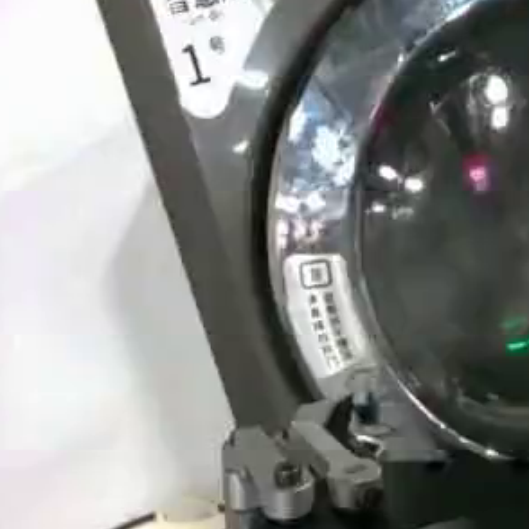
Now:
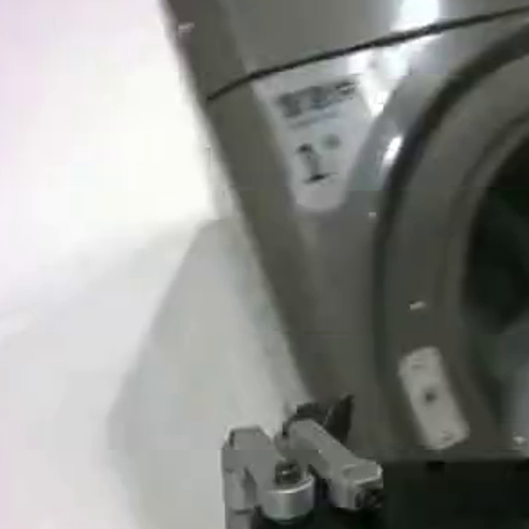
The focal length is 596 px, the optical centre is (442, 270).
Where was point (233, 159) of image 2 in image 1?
[124, 54]
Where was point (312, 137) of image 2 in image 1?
[199, 38]
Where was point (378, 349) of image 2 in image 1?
[258, 258]
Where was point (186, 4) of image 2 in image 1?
out of view
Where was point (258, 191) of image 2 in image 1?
[147, 90]
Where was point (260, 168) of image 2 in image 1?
[148, 66]
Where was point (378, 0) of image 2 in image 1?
out of view
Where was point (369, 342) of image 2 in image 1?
[250, 250]
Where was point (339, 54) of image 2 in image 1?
out of view
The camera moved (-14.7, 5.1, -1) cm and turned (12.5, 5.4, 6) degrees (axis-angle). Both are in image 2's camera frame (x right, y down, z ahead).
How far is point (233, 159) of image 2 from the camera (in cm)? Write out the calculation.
Match in image 1: (124, 54)
Lens distortion: small
Without the rotation = (124, 54) rotated by (-12.5, -5.4, -6) degrees = (51, 221)
Parallax in x = 51 - 233 = -182 px
Pixels from centre = 51 - 442 = -391 px
Depth = (focal length × move right - pixels from centre × move ahead) / parallax = (596 × (-14.7) - (-391) × (-1)) / (-182) = (-8761.2 - 391) / (-182) = -9152.2 / (-182) = 50.3 cm
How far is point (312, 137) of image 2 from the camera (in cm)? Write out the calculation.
Match in image 1: (199, 38)
Lens distortion: small
Without the rotation = (199, 38) rotated by (-12.5, -5.4, -6) degrees = (130, 200)
Parallax in x = 130 - 312 = -182 px
Pixels from centre = 130 - 442 = -312 px
Depth = (focal length × move right - pixels from centre × move ahead) / parallax = (596 × (-14.7) - (-312) × (-1)) / (-182) = (-8761.2 - 312) / (-182) = -9073.2 / (-182) = 49.9 cm
